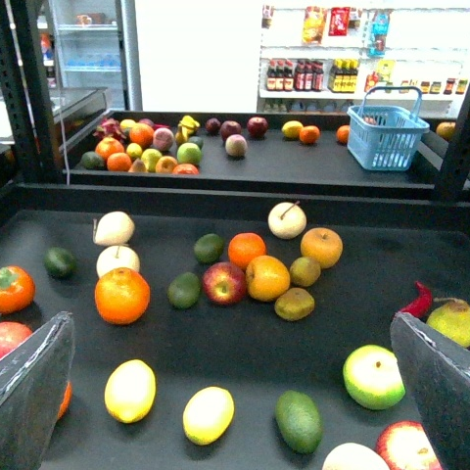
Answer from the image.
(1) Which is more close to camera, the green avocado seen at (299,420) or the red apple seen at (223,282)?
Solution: green avocado
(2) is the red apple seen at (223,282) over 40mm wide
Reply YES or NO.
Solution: YES
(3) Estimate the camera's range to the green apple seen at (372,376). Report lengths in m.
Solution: 0.529
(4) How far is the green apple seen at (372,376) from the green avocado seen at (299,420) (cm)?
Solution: 12.6
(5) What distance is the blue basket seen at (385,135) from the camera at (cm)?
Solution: 123.0
